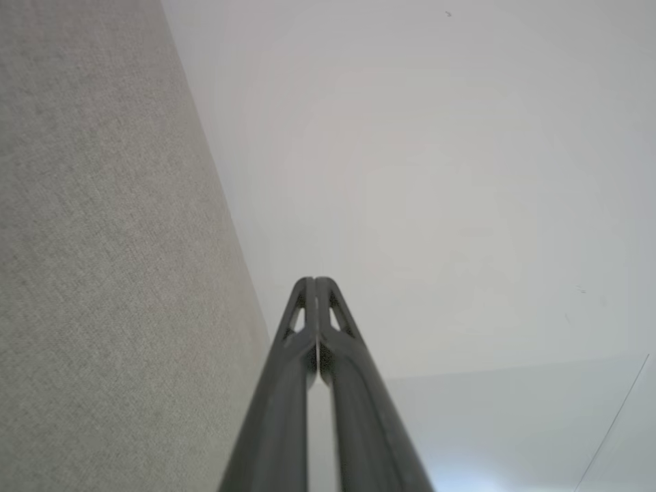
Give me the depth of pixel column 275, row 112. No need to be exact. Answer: 51 cm
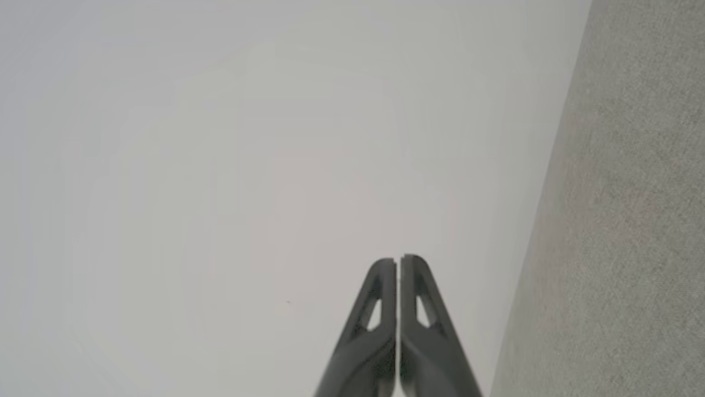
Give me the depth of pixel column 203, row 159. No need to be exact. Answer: 61 cm
